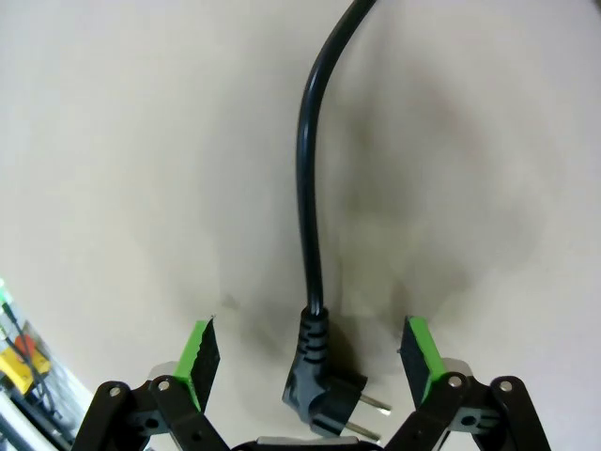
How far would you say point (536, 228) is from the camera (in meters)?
0.123

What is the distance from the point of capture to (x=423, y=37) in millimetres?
109

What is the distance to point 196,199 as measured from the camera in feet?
0.481

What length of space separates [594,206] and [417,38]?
110mm

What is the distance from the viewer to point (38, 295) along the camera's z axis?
0.630ft

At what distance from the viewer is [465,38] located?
4.16 inches

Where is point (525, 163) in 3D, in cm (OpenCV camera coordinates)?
(9.2, -2.8, 11.6)

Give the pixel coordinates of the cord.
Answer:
(309, 179)

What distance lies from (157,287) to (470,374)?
150 millimetres

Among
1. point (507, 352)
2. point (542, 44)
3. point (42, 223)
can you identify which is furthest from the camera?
point (42, 223)

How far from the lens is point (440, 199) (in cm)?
12.8

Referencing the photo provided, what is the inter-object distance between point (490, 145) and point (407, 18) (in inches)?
2.34

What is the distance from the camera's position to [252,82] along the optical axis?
0.415 feet

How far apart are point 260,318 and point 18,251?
18.7cm

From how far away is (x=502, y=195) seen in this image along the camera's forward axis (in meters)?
0.122

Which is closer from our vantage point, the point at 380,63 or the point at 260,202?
the point at 380,63

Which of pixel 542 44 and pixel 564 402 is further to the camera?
pixel 564 402

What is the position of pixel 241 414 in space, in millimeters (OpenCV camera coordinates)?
(-37, 113, 188)

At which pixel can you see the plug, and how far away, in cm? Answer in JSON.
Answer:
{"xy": [326, 397], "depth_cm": 14.0}
